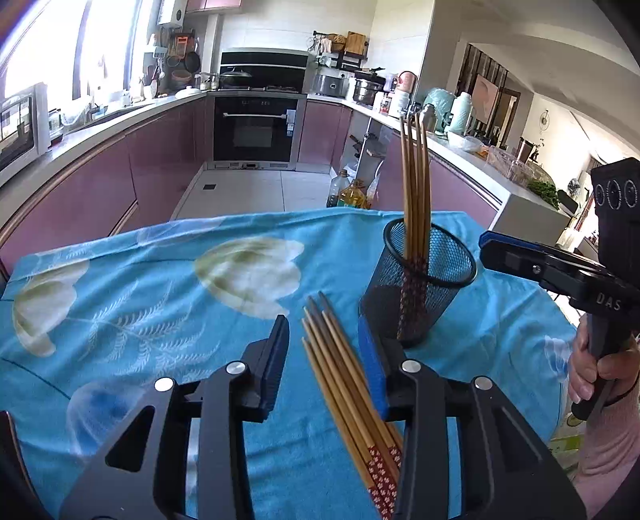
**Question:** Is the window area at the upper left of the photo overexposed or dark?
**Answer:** Overexposed

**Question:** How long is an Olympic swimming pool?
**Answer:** 50 metres

**Question:** Length of the straight line joining the point at (331, 151) and the blue tablecloth at (160, 287) in m? A rough figure will do.
**Answer:** 2.3 m

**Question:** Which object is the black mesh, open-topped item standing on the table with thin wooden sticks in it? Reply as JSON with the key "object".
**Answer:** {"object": "mesh holder"}

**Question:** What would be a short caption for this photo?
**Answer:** Gripper reaching for chopsticks in a kitchen

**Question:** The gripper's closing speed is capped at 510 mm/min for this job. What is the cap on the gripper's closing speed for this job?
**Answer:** The gripper's closing speed is capped at 510 mm/min.

**Question:** Compute the depth of the oven at (256, 127) in camera coordinates. In m, please. A rough figure will do.
**Answer:** 2.0 m

